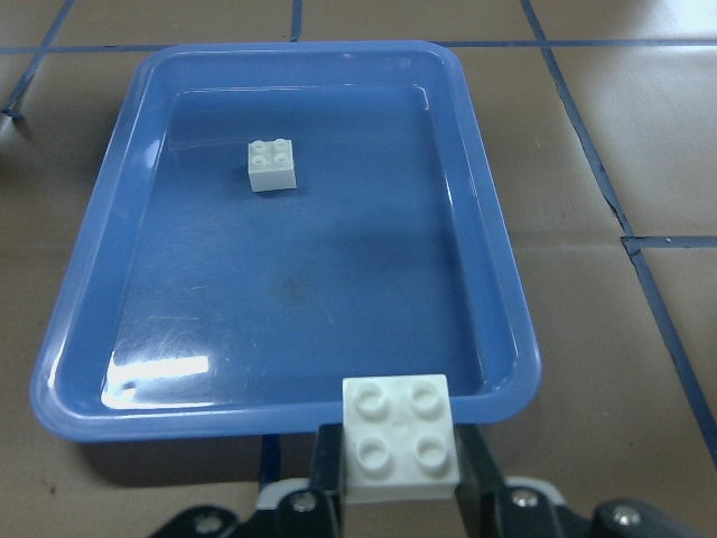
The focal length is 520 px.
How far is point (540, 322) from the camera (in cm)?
32.0
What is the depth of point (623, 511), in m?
0.104
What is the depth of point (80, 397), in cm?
27.0
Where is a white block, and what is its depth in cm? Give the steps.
Location: (399, 443)
Edges: (397, 377), (403, 499)
Size in the image = √((403 − 397)² + (499 − 377)²) = 122 px
Physical size ≈ 3.4 cm
Distance from the camera = focal length × physical size ÷ size in the image = 520 × 3.4 ÷ 122 = 14.5 cm
